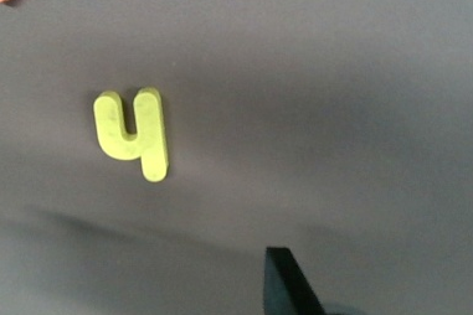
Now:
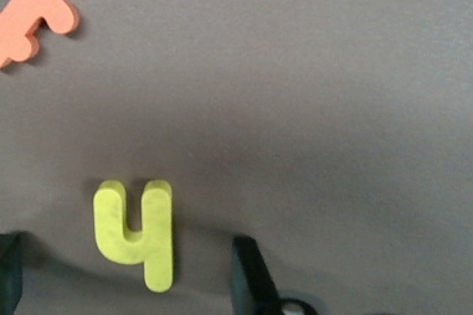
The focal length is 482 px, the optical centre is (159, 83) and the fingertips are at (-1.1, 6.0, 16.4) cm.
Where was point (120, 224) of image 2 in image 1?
[118, 126]
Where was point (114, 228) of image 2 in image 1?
[113, 130]
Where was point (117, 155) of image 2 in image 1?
[111, 70]
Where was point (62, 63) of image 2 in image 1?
out of view
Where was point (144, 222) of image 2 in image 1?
[138, 123]
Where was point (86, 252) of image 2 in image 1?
[92, 153]
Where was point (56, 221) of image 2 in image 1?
[65, 130]
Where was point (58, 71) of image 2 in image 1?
[54, 0]
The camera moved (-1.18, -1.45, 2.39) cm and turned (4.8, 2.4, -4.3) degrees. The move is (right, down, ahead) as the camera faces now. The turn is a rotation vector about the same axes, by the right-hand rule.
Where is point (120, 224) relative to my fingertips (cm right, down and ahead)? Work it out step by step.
Match in image 1: (118, 126)
Lens distortion: small
Corrected for the turn = (118, 126) rotated by (-4.8, -2.4, 4.3) degrees = (92, 163)
Disparity in y = 163 - 224 = -61 px
Pixels from centre = 163 - 83 = 80 px
Depth = (focal length * move down - pixels from centre * move ahead) / disparity = (482 * (-1.45) - 80 * 2.39) / (-61) = (-698.9 - 191.2) / (-61) = -890.1 / (-61) = 14.6 cm
Right of the camera = (x - centre x) * depth / focal length = (120 - 159) * 14.6 / 482 = -1.2 cm
Down from the camera = (y - centre y) * depth / focal length = (224 - 83) * 14.6 / 482 = 4.3 cm
From the fingertips = (right, down, depth) - fingertips = (-1.2, 4.3, 14.6) - (-1.1, 6.0, 16.4) = (-0.1, -1.7, -1.8) cm
Between the fingers? no
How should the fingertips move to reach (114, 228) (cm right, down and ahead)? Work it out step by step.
Match in image 1: (113, 130)
Lens distortion: small
Corrected for the turn = (113, 130) rotated by (-4.8, -2.4, 4.3) degrees = (87, 167)
Disparity in y = 167 - 228 = -61 px
Pixels from centre = 167 - 83 = 84 px
Depth = (focal length * move down - pixels from centre * move ahead) / disparity = (482 * (-1.45) - 84 * 2.39) / (-61) = (-698.9 - 200.76) / (-61) = -899.66 / (-61) = 14.7 cm
Right of the camera = (x - centre x) * depth / focal length = (114 - 159) * 14.7 / 482 = -1.4 cm
Down from the camera = (y - centre y) * depth / focal length = (228 - 83) * 14.7 / 482 = 4.4 cm
From the fingertips = (right, down, depth) - fingertips = (-1.4, 4.4, 14.7) - (-1.1, 6.0, 16.4) = (-0.3, -1.6, -1.7) cm
Between the fingers? maybe
